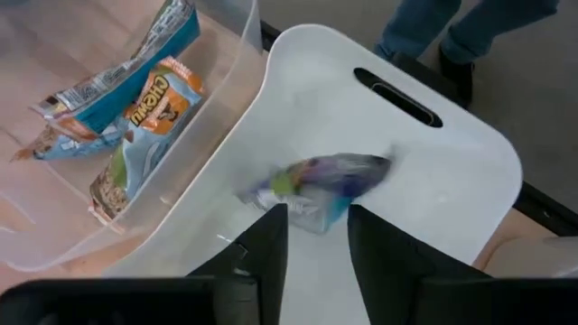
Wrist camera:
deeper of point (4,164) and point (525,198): point (4,164)
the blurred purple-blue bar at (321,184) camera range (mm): 194
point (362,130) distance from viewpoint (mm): 220
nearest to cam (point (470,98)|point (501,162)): point (501,162)
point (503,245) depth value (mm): 202
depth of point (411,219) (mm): 209
